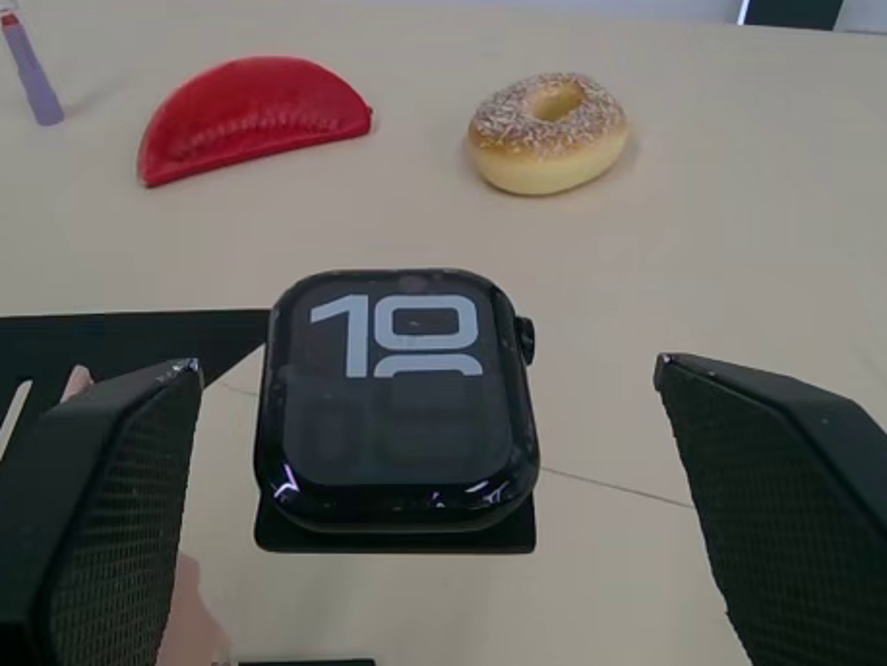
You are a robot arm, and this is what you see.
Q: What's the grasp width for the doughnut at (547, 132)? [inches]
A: I'd estimate 3.3 inches.
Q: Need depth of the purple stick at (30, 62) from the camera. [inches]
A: The purple stick at (30, 62) sits about 19.7 inches away.
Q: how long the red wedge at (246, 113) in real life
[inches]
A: About 5.1 inches, I think.
